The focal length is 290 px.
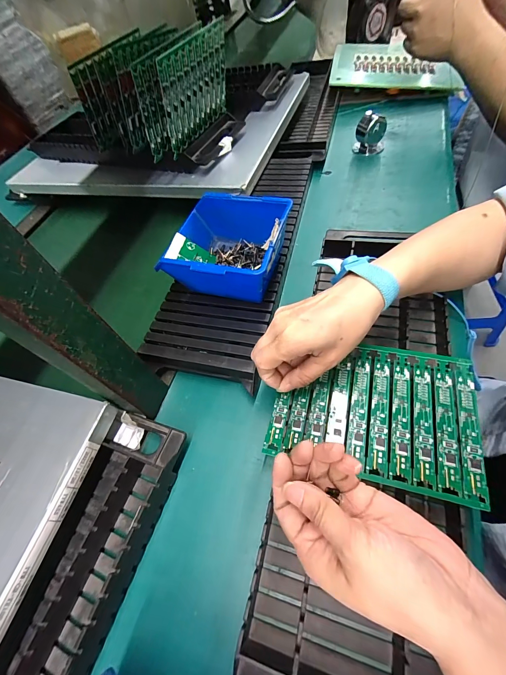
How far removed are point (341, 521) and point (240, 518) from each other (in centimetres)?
11.9

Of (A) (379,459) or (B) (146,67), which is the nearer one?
(A) (379,459)

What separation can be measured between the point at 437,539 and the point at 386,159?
558mm

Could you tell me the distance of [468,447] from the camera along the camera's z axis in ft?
0.740

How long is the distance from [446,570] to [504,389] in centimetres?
35.3

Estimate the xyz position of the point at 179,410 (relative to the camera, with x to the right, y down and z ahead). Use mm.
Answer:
(-81, 79, 320)

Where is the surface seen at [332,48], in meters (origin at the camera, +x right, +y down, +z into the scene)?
(0.207, -0.755, 0.762)

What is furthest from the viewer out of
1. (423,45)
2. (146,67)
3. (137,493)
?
(423,45)

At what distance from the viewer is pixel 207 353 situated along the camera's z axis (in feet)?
1.013

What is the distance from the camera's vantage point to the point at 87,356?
215mm

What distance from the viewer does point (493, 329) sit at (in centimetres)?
103.7

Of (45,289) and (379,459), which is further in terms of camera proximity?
(379,459)

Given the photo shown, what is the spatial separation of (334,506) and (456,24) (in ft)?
2.328

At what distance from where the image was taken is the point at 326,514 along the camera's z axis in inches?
6.90

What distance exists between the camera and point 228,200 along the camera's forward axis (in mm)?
348

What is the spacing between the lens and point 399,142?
53.1 cm

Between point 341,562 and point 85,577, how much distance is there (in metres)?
0.222

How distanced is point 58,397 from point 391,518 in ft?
0.988

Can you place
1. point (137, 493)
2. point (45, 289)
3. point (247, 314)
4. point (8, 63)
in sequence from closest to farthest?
point (45, 289), point (137, 493), point (247, 314), point (8, 63)

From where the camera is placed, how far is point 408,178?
0.470 meters

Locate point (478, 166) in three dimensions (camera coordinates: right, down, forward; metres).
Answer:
(0.469, -0.356, 0.607)

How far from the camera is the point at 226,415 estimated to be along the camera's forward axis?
308 millimetres

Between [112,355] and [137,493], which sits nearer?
[112,355]
